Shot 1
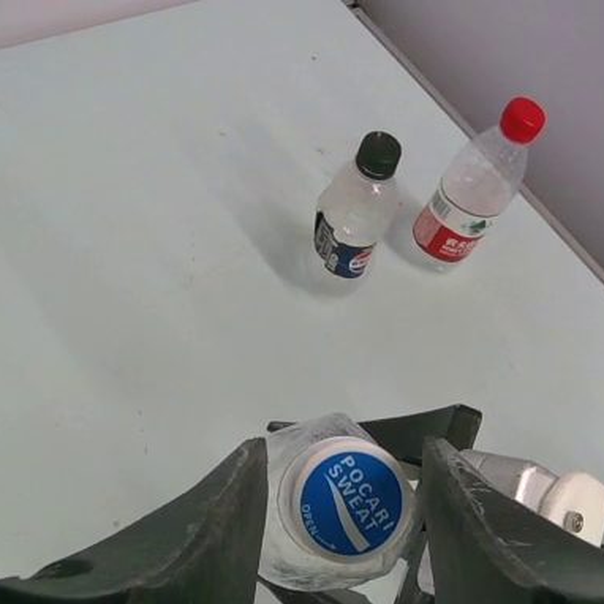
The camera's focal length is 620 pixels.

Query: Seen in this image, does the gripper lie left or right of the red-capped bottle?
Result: Left.
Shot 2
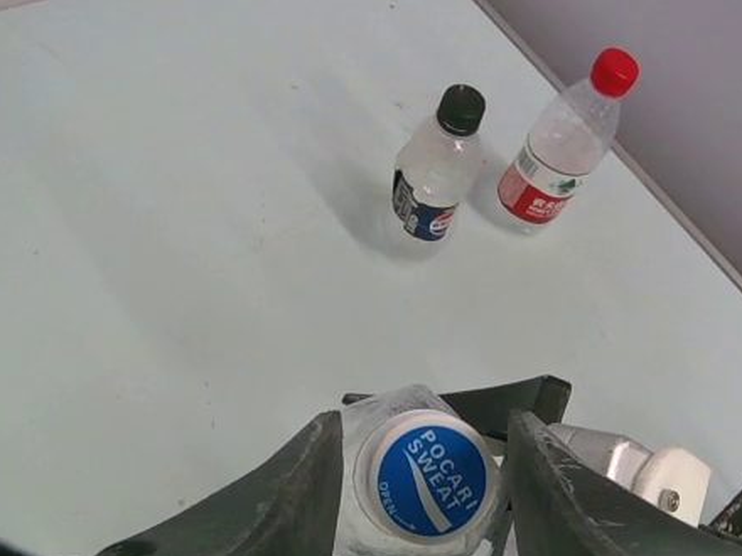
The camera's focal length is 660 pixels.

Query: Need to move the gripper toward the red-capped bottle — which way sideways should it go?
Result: Right.
